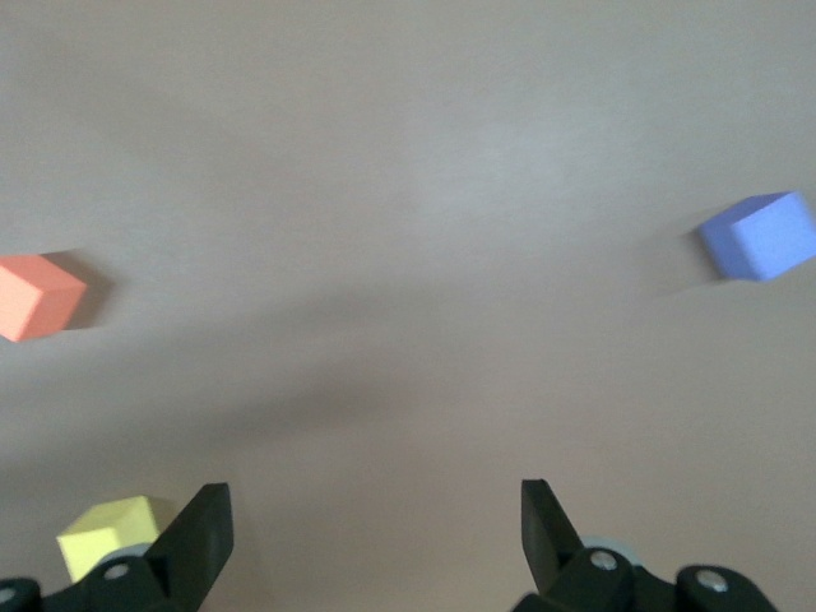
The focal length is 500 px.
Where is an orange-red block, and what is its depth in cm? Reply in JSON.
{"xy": [41, 296], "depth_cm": 45.5}
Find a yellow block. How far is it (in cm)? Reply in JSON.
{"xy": [115, 525], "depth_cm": 49.1}
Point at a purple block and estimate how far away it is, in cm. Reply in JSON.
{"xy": [763, 236], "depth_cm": 43.5}
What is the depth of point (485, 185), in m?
0.49
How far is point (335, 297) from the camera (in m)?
0.51
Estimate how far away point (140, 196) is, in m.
0.50
